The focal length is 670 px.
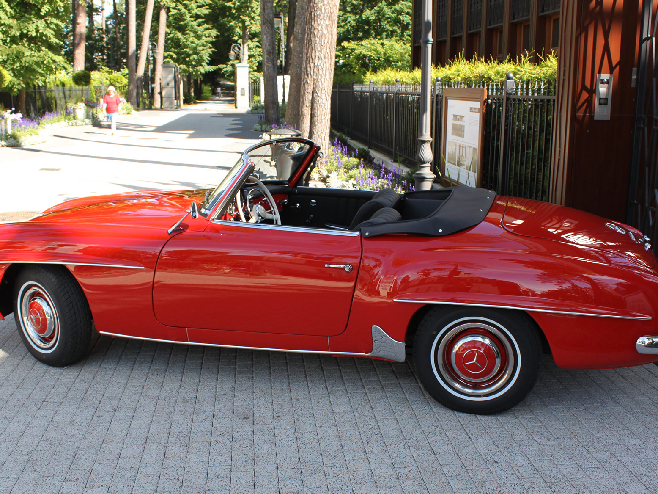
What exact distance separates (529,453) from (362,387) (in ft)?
3.69

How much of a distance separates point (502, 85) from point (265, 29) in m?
18.2

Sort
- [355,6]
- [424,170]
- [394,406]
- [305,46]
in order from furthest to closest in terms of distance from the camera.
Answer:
[355,6] → [305,46] → [424,170] → [394,406]

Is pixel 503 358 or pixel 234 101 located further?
pixel 234 101

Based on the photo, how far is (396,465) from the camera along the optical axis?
330 centimetres

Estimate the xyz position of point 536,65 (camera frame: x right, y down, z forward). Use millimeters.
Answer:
(2858, -2501, 9275)

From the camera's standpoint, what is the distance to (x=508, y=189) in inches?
329

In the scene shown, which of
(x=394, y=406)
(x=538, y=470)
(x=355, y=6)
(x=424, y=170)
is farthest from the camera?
(x=355, y=6)

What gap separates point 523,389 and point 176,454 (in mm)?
1873

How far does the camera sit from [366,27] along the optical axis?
45.6m

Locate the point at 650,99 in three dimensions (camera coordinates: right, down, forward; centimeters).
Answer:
(290, -133, 609)

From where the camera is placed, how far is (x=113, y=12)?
2468 inches

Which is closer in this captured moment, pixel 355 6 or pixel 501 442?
pixel 501 442

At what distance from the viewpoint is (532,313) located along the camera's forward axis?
3.56 meters

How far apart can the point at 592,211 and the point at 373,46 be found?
81.0ft

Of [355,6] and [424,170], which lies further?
[355,6]

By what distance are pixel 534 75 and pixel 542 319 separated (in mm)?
5613

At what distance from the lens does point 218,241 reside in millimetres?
4003

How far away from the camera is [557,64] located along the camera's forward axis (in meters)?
6.80

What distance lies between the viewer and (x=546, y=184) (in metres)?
7.56

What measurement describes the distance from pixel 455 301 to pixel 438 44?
21676mm

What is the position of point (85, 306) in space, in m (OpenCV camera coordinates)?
(-1.55, 0.38, 4.27)

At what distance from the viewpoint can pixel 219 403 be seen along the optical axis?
3962mm
